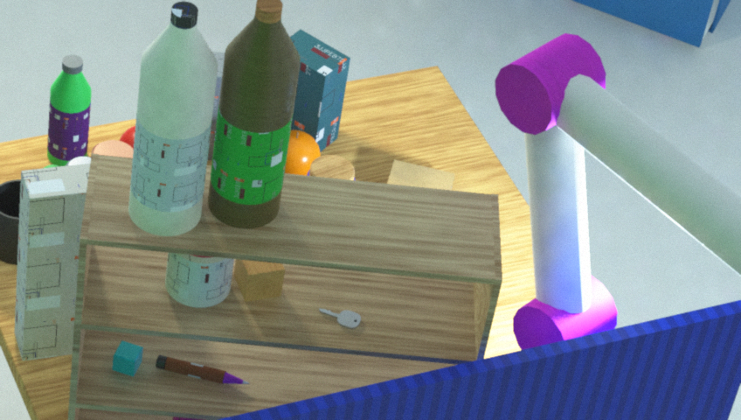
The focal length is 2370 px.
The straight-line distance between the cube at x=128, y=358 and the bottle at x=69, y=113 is 57 centimeters.
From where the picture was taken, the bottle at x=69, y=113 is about 348 centimeters away.
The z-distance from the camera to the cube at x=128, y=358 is 304 centimeters.
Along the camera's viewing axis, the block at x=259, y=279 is 296 centimeters out.
